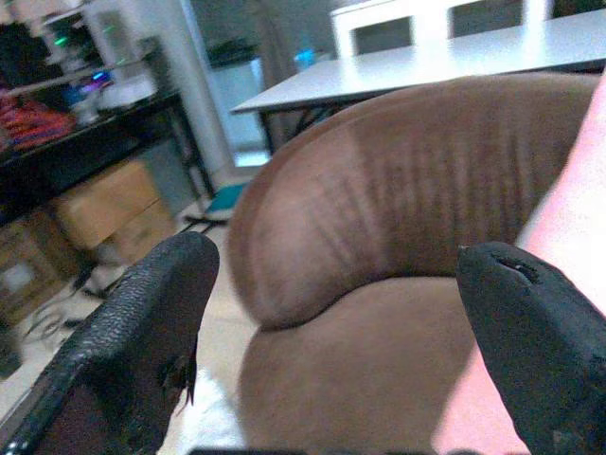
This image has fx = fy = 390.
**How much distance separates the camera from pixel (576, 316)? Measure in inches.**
about 2.6in

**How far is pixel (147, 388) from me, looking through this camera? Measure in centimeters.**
about 6.7cm

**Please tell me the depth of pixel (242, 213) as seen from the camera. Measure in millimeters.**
about 744mm

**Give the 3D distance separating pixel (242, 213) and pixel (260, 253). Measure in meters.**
about 0.086m

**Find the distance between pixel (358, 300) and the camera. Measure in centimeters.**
about 78.5cm

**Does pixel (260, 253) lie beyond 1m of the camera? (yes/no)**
no

